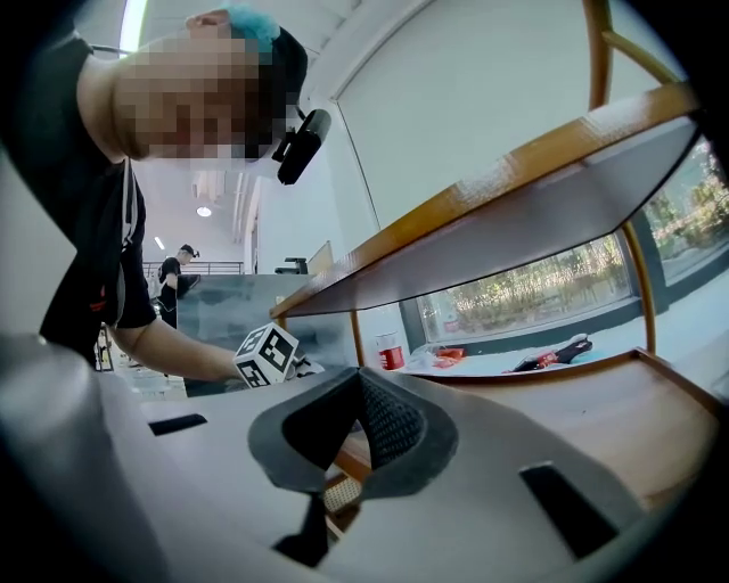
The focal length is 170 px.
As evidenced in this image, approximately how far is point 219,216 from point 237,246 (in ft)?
3.91

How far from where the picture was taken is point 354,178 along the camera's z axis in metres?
0.89

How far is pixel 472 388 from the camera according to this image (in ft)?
0.97

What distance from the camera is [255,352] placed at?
0.20m

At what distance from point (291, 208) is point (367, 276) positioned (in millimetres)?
1318

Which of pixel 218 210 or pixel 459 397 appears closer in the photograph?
pixel 459 397

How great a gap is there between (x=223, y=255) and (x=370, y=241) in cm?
643.2

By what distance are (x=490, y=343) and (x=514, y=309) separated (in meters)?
0.16

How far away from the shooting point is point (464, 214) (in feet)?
0.27

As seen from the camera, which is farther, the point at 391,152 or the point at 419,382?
the point at 391,152

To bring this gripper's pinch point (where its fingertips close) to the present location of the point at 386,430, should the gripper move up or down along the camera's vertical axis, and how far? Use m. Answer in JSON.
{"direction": "down", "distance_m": 0.022}

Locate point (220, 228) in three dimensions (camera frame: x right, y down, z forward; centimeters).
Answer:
(-418.8, -170.0, 405.8)

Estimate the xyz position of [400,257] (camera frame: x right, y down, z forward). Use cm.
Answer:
(2.9, -2.2, 13.2)

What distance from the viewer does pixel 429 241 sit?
0.366 ft

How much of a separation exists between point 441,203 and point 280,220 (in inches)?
64.05

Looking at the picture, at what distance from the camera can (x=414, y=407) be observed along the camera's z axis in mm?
63

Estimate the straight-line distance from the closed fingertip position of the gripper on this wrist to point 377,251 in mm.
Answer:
85

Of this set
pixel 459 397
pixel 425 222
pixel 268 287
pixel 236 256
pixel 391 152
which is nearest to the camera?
pixel 459 397

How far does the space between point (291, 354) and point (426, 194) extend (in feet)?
2.41

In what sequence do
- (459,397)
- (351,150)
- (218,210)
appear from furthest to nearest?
1. (218,210)
2. (351,150)
3. (459,397)

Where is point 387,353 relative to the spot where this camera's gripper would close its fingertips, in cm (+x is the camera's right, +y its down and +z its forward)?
(9.4, 18.5, 47.3)

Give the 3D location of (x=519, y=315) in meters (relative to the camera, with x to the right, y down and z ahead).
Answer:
(0.583, 0.111, 0.504)

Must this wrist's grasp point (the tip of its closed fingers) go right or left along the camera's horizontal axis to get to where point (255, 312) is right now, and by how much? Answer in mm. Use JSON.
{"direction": "left", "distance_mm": 285}

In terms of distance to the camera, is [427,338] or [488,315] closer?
[488,315]

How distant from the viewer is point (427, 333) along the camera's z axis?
31.46 inches

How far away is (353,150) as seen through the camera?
3.169ft

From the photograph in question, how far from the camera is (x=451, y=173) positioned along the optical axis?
1.822 feet
